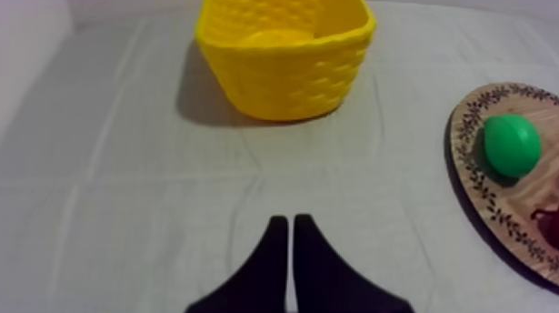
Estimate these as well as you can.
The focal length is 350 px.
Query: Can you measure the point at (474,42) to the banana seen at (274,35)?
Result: roughly 35.7cm
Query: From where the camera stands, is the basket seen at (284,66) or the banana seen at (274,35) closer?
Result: the basket
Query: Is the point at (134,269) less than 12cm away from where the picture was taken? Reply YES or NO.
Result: NO
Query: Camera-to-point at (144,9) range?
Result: roughly 62.1cm
